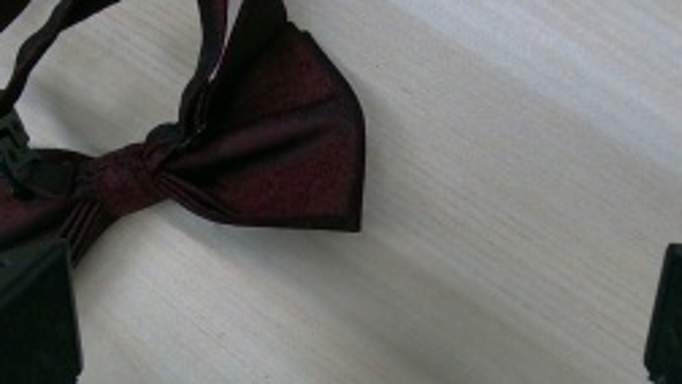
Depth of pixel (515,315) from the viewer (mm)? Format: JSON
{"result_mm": 159}

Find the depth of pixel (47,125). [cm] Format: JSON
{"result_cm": 17.0}

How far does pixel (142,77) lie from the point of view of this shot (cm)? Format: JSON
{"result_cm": 16.9}

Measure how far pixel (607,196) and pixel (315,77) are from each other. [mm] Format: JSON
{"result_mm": 83}

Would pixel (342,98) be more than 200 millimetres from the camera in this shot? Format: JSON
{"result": false}

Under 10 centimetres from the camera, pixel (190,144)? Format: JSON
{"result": false}

